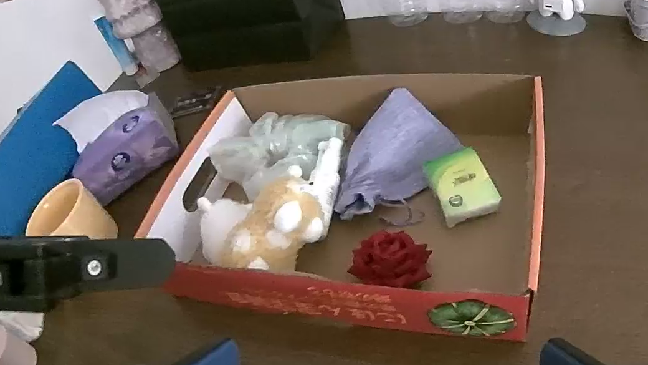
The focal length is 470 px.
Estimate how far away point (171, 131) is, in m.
0.549
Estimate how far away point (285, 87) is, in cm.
47.4
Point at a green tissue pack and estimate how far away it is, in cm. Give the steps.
Location: (462, 187)
Endpoints: (437, 197), (490, 175)
Apparent size = √((490 − 437)² + (197 − 175)²) = 57 px
Real size ≈ 5.0 cm
Depth = focal length × real size ÷ apparent size = 470 × 5.0 ÷ 57 = 41.2 cm
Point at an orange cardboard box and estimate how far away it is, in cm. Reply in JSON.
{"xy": [538, 180], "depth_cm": 31.7}
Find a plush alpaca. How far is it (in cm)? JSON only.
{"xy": [265, 228], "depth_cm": 35.1}
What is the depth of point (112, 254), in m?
0.149
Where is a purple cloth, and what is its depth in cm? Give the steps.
Location: (397, 150)
Endpoints: (338, 217), (432, 114)
Apparent size = √((432 − 338)² + (217 − 114)²) = 139 px
Real size ≈ 13.2 cm
Depth = focal length × real size ÷ apparent size = 470 × 13.2 ÷ 139 = 44.6 cm
